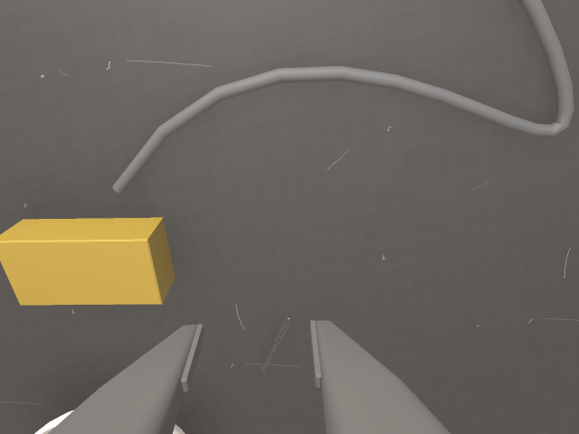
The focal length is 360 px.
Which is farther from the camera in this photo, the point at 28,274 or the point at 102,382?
the point at 102,382

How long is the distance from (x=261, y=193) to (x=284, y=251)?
0.036 m

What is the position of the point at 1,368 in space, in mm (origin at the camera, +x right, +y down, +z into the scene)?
(-191, 101, 241)

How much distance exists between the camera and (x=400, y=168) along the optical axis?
175mm

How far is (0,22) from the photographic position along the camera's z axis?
0.490 feet

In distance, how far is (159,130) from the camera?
0.163 meters

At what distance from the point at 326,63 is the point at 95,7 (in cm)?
9.6

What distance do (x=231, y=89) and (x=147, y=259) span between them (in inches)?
3.43

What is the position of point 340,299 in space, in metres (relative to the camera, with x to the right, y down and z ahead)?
(0.030, 0.048, 0.212)

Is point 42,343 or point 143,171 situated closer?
point 143,171

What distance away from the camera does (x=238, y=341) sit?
0.747 ft

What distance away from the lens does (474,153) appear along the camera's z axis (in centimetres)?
17.2

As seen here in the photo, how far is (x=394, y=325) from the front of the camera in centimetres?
22.0

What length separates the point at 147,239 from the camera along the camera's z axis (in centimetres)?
16.8

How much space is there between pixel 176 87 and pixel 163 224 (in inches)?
2.72

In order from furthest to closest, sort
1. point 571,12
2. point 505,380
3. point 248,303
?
1. point 505,380
2. point 248,303
3. point 571,12

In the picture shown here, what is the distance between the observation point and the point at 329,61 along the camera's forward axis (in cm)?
15.4
